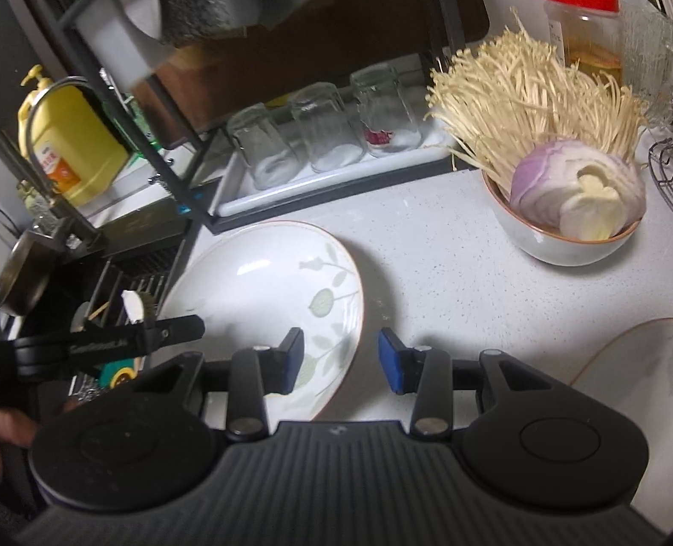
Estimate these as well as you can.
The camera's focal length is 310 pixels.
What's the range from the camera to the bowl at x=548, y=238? 146 mm
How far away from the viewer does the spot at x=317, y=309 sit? 236 mm
